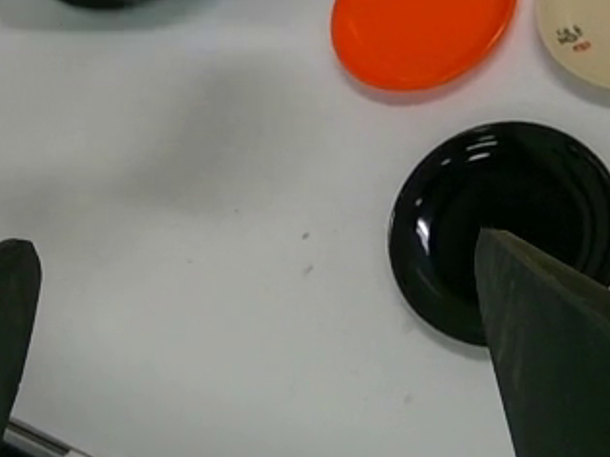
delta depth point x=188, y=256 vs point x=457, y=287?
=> 11.8 cm
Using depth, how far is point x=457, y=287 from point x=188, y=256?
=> 22.6 cm
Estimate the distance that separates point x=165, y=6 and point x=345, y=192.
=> 30.2 cm
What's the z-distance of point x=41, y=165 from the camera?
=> 74.5 cm
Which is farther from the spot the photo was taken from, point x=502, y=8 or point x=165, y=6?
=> point x=165, y=6
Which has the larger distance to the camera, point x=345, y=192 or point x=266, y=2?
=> point x=266, y=2
